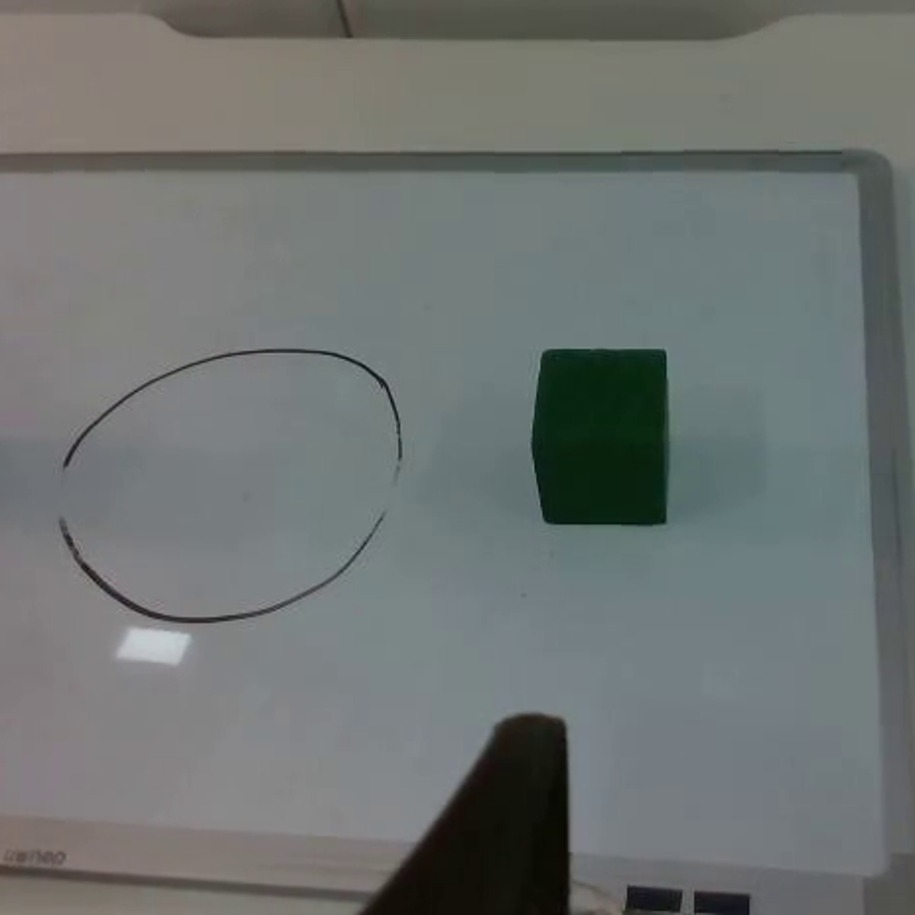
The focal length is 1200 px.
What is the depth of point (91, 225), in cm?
62.1
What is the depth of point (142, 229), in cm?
61.5
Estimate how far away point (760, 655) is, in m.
0.43
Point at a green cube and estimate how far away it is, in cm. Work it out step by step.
Location: (602, 436)
Edges: (601, 350), (601, 523)
Size in the image = 523 - 350 = 173 px
Real size ≈ 6.7 cm
Distance = focal length · real size / size in the image = 1200 · 6.7 / 173 = 46.5 cm
